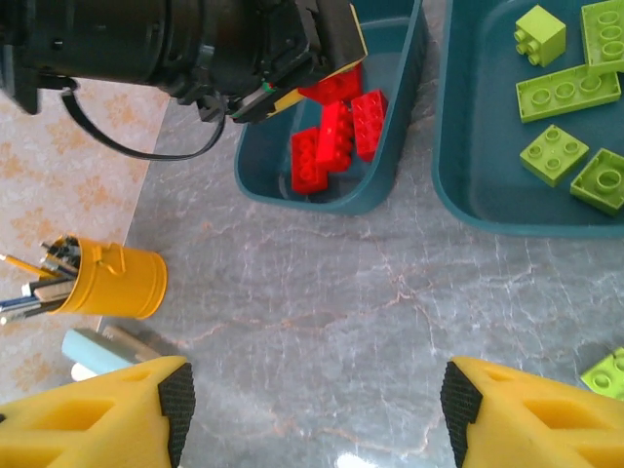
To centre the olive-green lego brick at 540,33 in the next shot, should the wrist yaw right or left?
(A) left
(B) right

B

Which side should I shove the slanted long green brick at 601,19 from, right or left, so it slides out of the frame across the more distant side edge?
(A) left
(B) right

B

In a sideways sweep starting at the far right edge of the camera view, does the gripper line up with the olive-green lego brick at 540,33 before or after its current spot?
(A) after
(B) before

B

